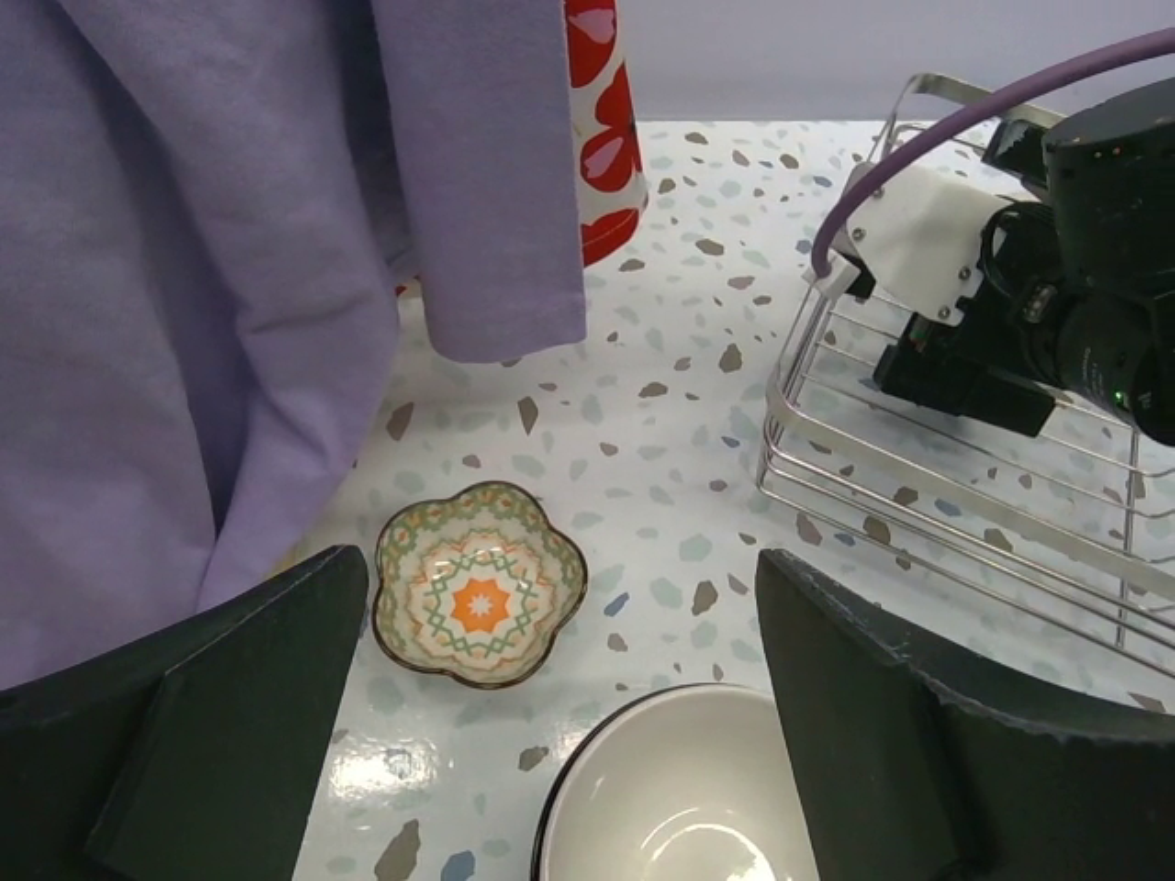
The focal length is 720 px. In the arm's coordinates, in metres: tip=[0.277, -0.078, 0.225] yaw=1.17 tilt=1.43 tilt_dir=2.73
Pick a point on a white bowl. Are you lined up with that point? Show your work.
White bowl: pixel (680, 790)
Where the gripper would land if it went straight down: (545, 759)
Error right in the image: about 0.050 m
Error up in the image: about -0.021 m
Image right, in the arm's axes = (cos(yaw), sin(yaw)) = (cos(1.17), sin(1.17)) = (0.390, 0.921)
Image up, in the arm's axes = (-sin(yaw), cos(yaw)) = (-0.921, 0.390)
Move = error right * image right + error up * image up = 0.050 * (0.390, 0.921) + (-0.021) * (-0.921, 0.390) = (0.039, 0.038) m
New position = tip + move = (0.277, -0.078) + (0.039, 0.038) = (0.316, -0.040) m
Distance to move = sqrt(0.039^2 + 0.038^2) = 0.054 m
Lined up (within 0.02 m)? 0.054 >= 0.02, so no
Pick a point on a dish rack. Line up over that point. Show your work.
Dish rack: pixel (1078, 481)
Where the gripper would land if it went straight down: (545, 759)
Error right in the image: about 0.319 m
Error up in the image: about 0.159 m
Image right, in the arm's axes = (cos(yaw), sin(yaw)) = (cos(1.17), sin(1.17)) = (0.390, 0.921)
Image up, in the arm's axes = (-sin(yaw), cos(yaw)) = (-0.921, 0.390)
Move = error right * image right + error up * image up = 0.319 * (0.390, 0.921) + 0.159 * (-0.921, 0.390) = (-0.022, 0.356) m
New position = tip + move = (0.277, -0.078) + (-0.022, 0.356) = (0.255, 0.278) m
Distance to move = sqrt((-0.022)^2 + 0.356^2) = 0.357 m
Lined up before the move (within 0.02 m)? 0.357 >= 0.02, so no
